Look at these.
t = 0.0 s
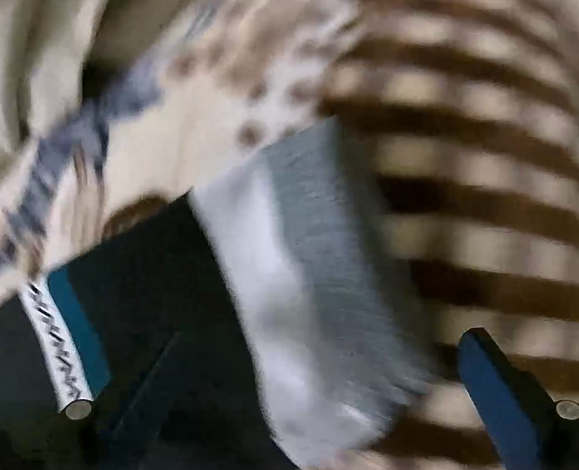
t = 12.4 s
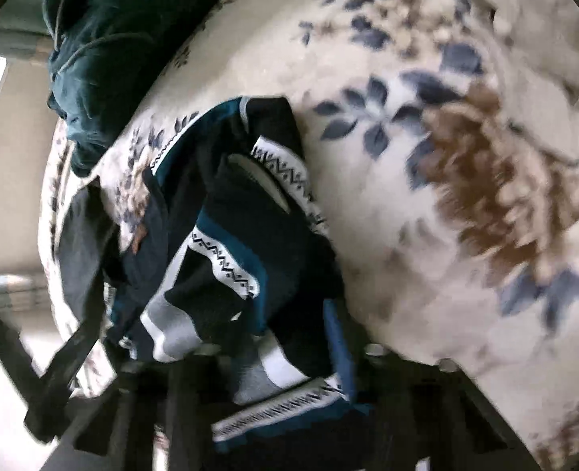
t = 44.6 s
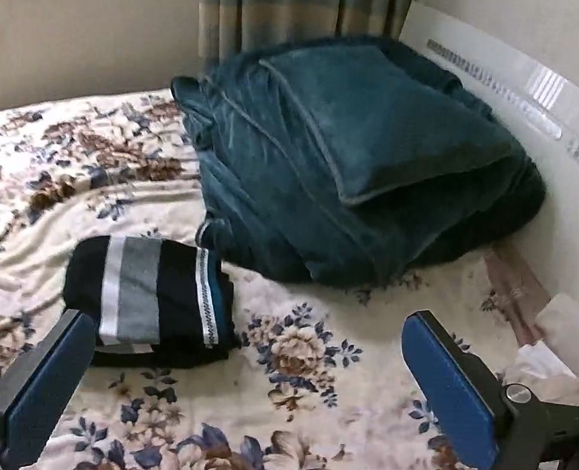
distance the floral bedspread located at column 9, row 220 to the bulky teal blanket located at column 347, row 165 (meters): 0.77
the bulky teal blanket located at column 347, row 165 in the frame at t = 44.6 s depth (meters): 0.60
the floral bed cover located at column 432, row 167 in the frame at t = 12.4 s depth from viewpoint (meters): 0.15
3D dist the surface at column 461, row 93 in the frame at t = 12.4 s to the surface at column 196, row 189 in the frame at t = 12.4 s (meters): 0.26
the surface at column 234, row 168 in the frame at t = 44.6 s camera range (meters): 0.76
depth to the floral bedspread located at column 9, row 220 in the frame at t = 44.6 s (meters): 0.71
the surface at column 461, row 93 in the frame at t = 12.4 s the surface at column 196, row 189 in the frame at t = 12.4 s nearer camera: surface at column 461, row 93 in the frame at t = 12.4 s
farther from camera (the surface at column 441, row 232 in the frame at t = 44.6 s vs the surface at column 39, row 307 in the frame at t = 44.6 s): surface at column 441, row 232 in the frame at t = 44.6 s
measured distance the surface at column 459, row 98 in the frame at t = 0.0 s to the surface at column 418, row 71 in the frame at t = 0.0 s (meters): 0.02
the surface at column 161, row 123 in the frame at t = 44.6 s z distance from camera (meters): 1.04
